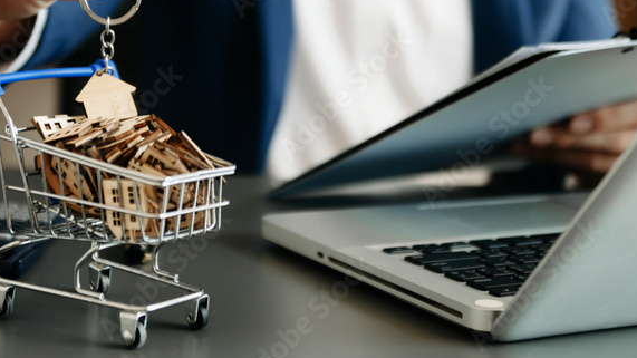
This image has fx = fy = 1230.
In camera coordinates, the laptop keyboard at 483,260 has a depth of 28.4 inches.
